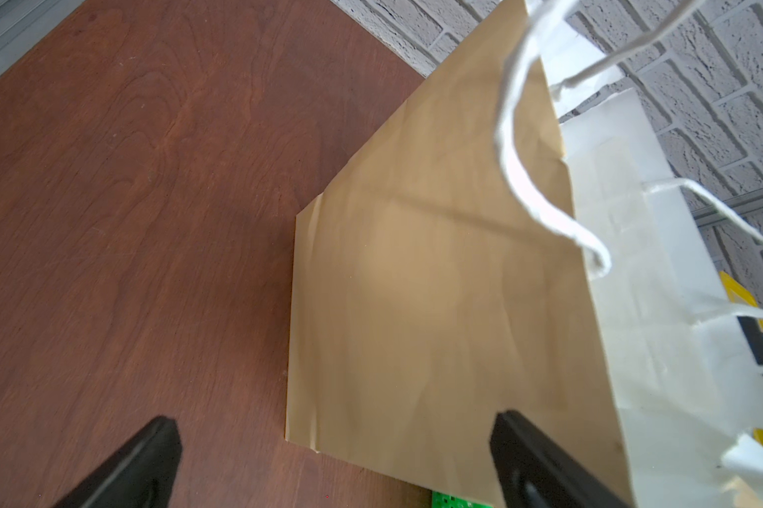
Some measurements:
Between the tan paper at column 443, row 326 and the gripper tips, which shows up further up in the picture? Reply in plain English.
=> In the picture, the tan paper at column 443, row 326 appears further up.
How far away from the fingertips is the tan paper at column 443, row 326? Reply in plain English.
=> 2.9 inches from the fingertips.
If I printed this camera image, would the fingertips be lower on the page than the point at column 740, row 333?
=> Yes.
